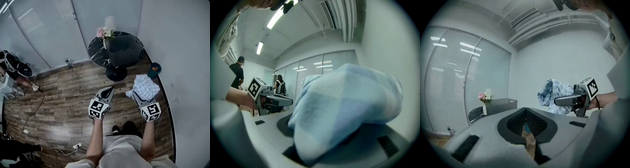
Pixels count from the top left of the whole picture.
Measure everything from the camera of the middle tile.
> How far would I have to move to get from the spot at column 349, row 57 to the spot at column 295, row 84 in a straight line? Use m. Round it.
2.21 m
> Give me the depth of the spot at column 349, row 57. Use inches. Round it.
49 in
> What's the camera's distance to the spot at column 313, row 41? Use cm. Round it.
196 cm
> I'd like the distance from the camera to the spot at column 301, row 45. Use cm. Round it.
229 cm
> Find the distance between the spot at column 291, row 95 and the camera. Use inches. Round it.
82 in
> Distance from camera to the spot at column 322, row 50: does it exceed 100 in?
nope
